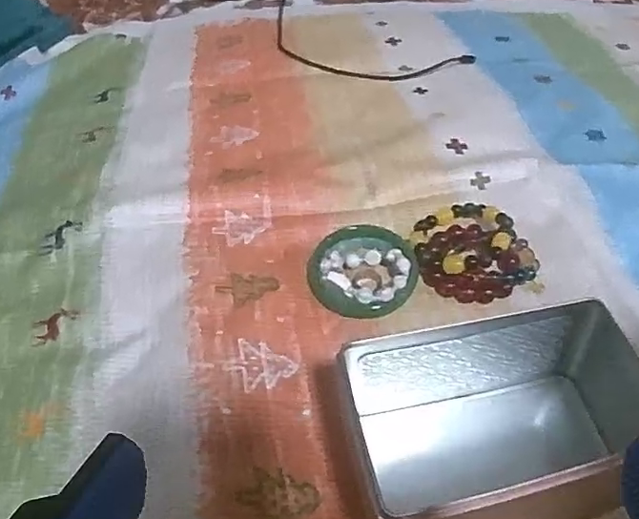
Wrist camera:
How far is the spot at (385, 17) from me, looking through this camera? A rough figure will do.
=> 0.72 meters
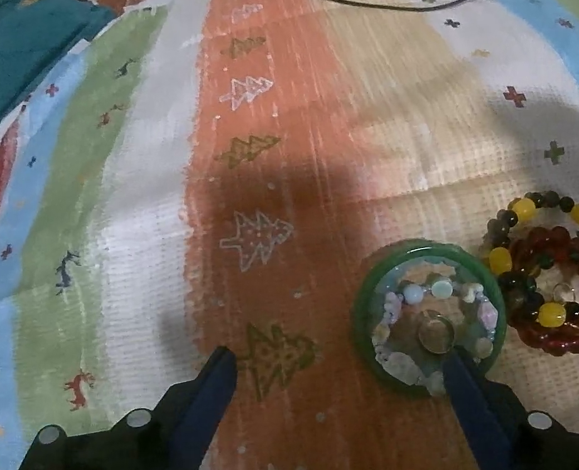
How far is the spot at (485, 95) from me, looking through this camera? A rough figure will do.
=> 0.19 meters
